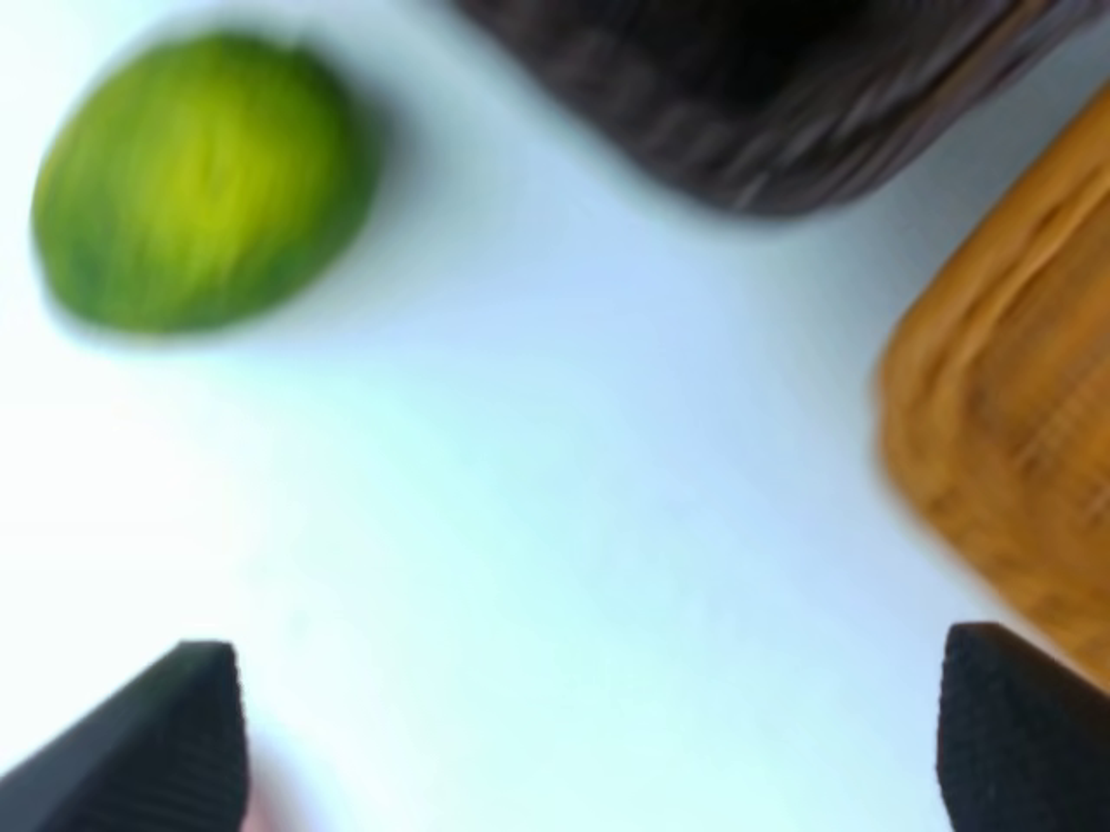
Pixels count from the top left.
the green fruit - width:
8 cm
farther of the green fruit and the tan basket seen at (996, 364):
the tan basket
